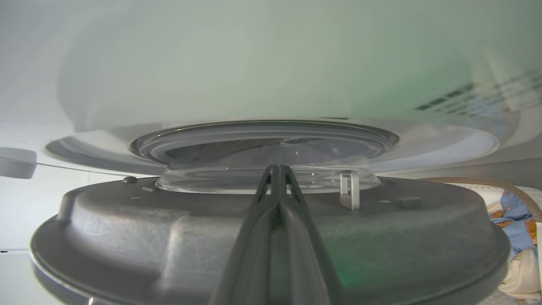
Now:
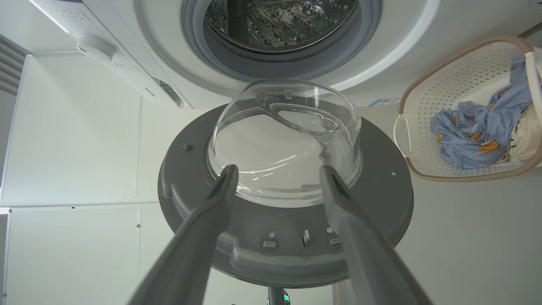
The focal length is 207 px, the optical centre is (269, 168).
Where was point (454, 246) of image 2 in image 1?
out of view
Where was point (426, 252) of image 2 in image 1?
out of view
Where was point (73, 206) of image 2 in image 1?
out of view
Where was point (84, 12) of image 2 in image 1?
out of view
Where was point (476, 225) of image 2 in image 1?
out of view
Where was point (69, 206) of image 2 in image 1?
out of view
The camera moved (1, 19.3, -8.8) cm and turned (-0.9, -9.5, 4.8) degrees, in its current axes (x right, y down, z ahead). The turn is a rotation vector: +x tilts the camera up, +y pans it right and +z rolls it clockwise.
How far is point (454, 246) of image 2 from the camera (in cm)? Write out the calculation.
Match in image 1: out of view, so can't triangulate
Depth by eye ≈ 54.5 cm
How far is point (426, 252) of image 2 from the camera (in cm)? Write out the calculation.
Match in image 1: out of view, so can't triangulate
Depth by eye ≈ 65.2 cm
